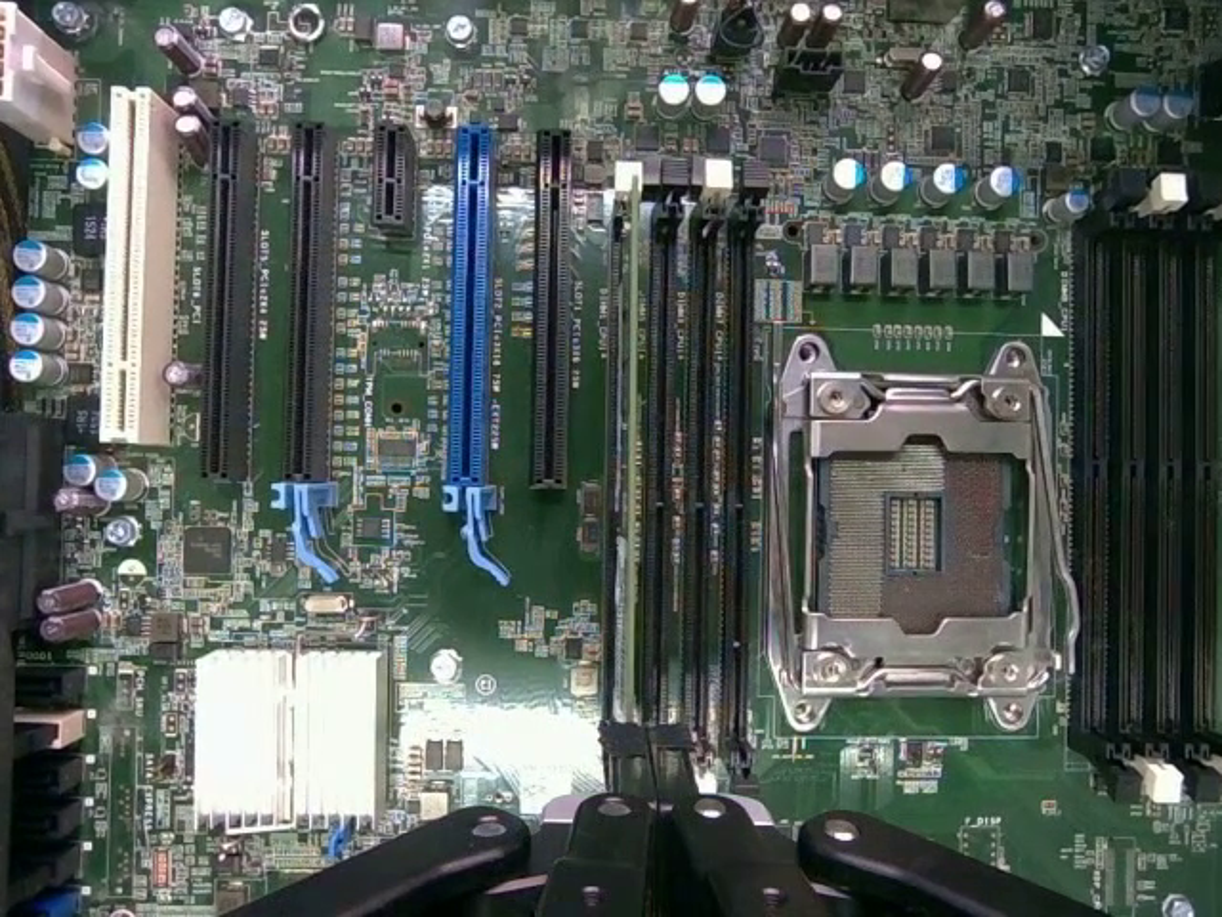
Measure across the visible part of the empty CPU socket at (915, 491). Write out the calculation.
True size ≈ 8.3 cm
Opposite edges: (914, 376), (917, 693)
Size in the image = √((917 − 914)² + (693 − 376)²) = 317 px
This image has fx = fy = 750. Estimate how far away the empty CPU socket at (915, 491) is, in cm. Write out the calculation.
Depth = focal length × true size / size in the image = 750 × 8.3 / 317 = 19.6 cm
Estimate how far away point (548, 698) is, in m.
0.20
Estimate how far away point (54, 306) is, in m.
0.19
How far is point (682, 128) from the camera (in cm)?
20.0
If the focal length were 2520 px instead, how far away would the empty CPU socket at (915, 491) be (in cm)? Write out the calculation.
Depth = focal length × true size / size in the image = 2520 × 8.3 / 317 = 66.0 cm
